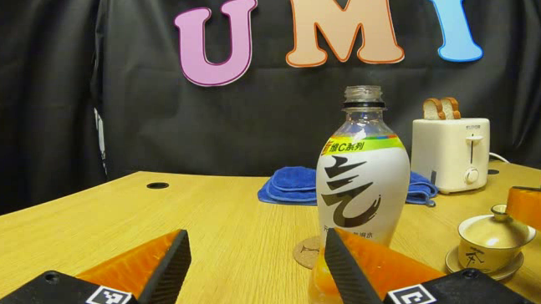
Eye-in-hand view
The range from the camera to the point at (245, 12) is 26.7 inches.
In camera coordinates, the wooden table at (74, 228) has a depth of 12.4 inches.
Along the optical axis, the point at (218, 74) is offset behind the point at (160, 220) by 13.0 inches.
The straight-line distance between the wooden table at (74, 228) and the point at (218, 74) is 22.9 inches.
The point at (154, 112) appears at a camera distance of 28.6 inches.
The depth of the point at (270, 184) is 20.9 inches.
Of the point at (37, 141) and the point at (451, 75), the one in front from the camera's view is the point at (37, 141).
A straight line from the point at (160, 220) to the point at (270, 184) would be 9.0 inches long.
